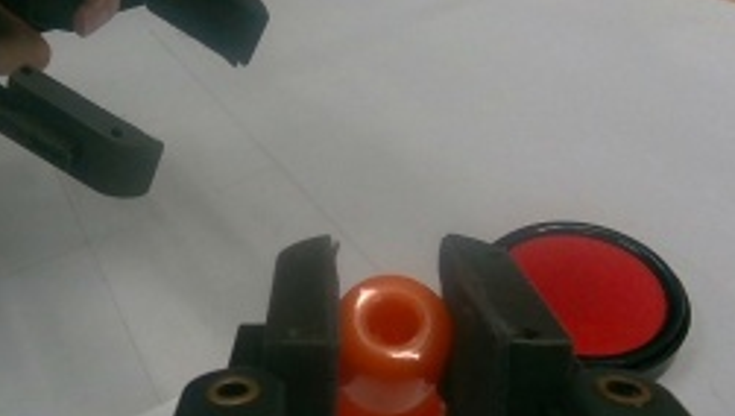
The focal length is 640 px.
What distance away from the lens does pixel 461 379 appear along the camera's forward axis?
0.277 ft

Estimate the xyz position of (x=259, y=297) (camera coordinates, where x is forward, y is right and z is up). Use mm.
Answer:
(237, -41, -34)

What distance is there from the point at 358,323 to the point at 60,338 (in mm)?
182

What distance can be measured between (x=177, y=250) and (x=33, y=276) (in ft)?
0.20

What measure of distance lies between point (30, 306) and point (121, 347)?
1.91 inches

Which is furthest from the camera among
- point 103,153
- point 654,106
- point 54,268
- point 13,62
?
point 654,106

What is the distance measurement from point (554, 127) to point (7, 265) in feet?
0.83

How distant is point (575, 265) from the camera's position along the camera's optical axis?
8.75 inches

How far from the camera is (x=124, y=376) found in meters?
0.21

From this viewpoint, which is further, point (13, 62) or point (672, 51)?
point (672, 51)

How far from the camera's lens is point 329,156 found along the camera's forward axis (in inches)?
12.02

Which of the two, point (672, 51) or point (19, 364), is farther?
point (672, 51)

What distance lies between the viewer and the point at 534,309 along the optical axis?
3.13 inches

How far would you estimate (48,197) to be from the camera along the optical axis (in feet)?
0.97

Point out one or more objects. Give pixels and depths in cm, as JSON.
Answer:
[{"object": "orange stamp", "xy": [393, 370], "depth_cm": 8.6}]

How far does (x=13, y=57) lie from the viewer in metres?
0.23

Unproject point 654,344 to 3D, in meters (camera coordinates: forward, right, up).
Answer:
(0.194, 0.086, -0.041)

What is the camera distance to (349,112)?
1.100ft
